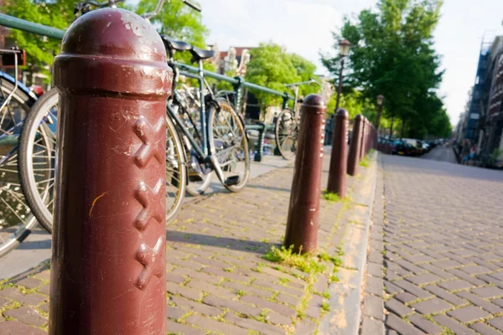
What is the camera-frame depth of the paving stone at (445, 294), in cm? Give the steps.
Edges: (427, 285), (465, 304)
Real span parallel to the image plane ≈ 30.7 cm
Apparent span = √((465 - 427)² + (304 - 285)²) = 42 px
Focal length ≈ 410 px
Depth = focal length · real span / apparent span = 410 · 30.7 / 42 = 299.7 cm
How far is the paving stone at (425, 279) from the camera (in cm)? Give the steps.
Edges: (409, 281), (437, 276)
Real span parallel to the image plane ≈ 23.0 cm
Apparent span = √((437 - 409)² + (281 - 276)²) = 28 px
Depth = focal length · real span / apparent span = 410 · 23.0 / 28 = 336.8 cm
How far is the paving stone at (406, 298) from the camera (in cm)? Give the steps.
Edges: (394, 296), (416, 298)
Real span parallel to the image plane ≈ 15.9 cm
Apparent span = √((416 - 394)² + (298 - 296)²) = 22 px
Depth = focal length · real span / apparent span = 410 · 15.9 / 22 = 296.3 cm
